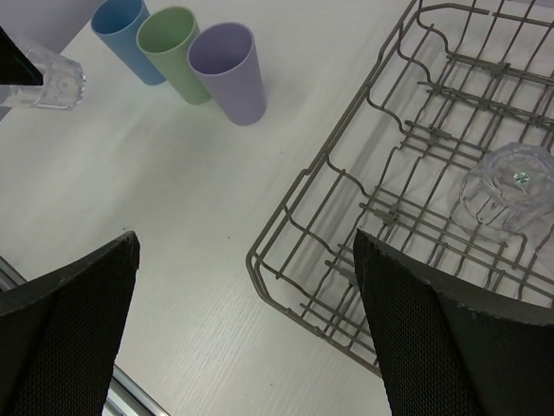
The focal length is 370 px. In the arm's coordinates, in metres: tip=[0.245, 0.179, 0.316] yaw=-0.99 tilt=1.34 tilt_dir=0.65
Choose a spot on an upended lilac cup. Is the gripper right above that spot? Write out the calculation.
Upended lilac cup: pixel (222, 55)
Going straight down, the gripper lands at: (315, 326)
Offset right in the image ≈ -0.089 m
Offset up in the image ≈ 0.342 m
Image right, in the arm's axes = (cos(yaw), sin(yaw)) = (cos(-0.99), sin(-0.99)) = (0.549, -0.836)
Image up, in the arm's axes = (-sin(yaw), cos(yaw)) = (0.836, 0.549)
Move = offset right × image right + offset up × image up = -0.089 × (0.549, -0.836) + 0.342 × (0.836, 0.549) = (0.237, 0.262) m
New position = tip + move = (0.245, 0.179) + (0.237, 0.262) = (0.482, 0.441) m
Length of the move = √(0.237² + 0.262²) = 0.353 m
Lined up (within 0.02 m)? 0.353 ≥ 0.02, so no
